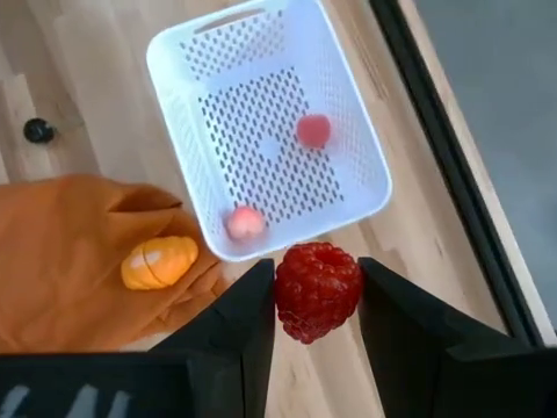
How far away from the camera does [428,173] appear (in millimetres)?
373

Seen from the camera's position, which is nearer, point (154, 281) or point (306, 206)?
point (154, 281)

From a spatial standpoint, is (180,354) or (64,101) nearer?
(180,354)

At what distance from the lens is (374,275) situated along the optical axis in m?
0.091

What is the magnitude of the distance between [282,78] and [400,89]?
12.1 cm

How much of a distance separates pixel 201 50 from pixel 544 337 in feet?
1.344

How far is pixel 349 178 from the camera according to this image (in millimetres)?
365

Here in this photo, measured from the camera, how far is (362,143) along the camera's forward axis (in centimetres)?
31.0

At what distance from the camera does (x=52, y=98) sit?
38.3 centimetres

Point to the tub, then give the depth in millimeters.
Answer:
(267, 128), 375 millimeters

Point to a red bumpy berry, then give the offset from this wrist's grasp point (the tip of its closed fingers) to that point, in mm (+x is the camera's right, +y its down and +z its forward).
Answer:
(315, 288), offset (-4, 1, -18)

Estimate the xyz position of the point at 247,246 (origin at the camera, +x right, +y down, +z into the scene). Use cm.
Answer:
(-2.7, 3.3, 33.6)

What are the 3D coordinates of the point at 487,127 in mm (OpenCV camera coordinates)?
(722, -282, 1281)

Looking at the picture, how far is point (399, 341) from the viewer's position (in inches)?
2.89

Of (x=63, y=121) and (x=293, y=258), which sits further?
(x=63, y=121)

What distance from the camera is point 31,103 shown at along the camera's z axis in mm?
383

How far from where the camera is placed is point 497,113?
1286 mm

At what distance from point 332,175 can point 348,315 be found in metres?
0.283

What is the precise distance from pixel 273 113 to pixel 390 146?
0.122m
